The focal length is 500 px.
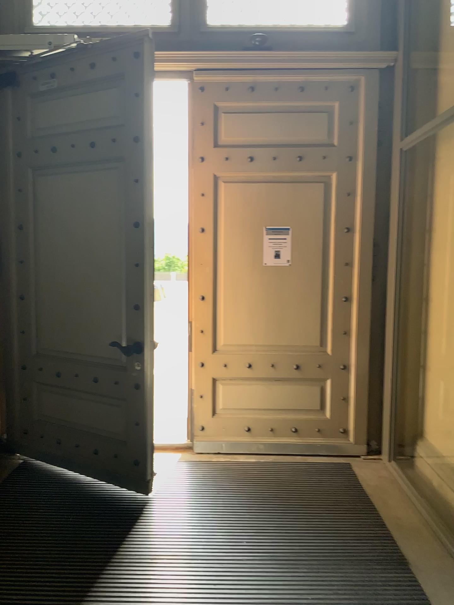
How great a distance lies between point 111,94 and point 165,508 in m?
2.61

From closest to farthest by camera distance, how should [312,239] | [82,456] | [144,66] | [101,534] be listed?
[101,534], [144,66], [82,456], [312,239]

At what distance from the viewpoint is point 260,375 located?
392 centimetres

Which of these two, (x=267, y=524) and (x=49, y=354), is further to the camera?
(x=49, y=354)

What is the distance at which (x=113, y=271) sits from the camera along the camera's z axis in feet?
10.9

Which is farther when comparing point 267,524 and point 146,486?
point 146,486

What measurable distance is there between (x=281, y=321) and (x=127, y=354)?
1243mm

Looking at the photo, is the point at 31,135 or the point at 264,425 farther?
the point at 264,425

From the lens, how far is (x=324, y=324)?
152 inches

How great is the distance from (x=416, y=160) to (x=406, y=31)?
0.89 meters

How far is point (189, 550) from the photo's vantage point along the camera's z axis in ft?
8.68

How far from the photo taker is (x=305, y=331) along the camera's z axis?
388 centimetres

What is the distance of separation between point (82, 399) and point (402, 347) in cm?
236

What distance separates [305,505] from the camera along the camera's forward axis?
313 centimetres

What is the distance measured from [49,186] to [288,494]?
8.70ft

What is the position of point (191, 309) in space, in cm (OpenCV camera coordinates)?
(-27, 11, 387)

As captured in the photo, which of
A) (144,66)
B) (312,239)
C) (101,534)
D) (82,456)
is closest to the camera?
(101,534)

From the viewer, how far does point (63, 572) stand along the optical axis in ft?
8.05

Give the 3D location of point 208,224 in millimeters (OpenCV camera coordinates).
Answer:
(-137, -542, 3830)

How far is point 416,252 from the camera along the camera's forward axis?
3.71 metres

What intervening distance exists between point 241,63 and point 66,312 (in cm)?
219

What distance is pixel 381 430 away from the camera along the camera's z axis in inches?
152

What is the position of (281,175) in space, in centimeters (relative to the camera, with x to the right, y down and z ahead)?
(42, -91, 379)
